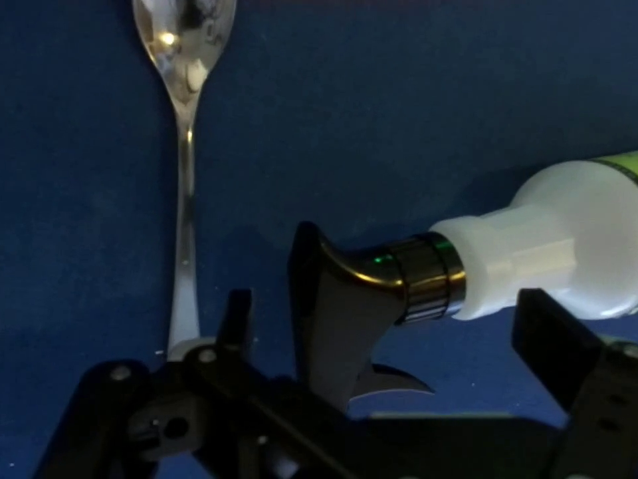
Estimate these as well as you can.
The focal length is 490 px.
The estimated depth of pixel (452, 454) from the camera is 0.087 m.
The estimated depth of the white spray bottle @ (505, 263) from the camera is 0.181 m.
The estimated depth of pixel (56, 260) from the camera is 0.163 m.
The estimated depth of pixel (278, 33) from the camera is 0.180 m.
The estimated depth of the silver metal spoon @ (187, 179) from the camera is 0.172 m.
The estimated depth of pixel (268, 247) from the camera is 0.193 m.
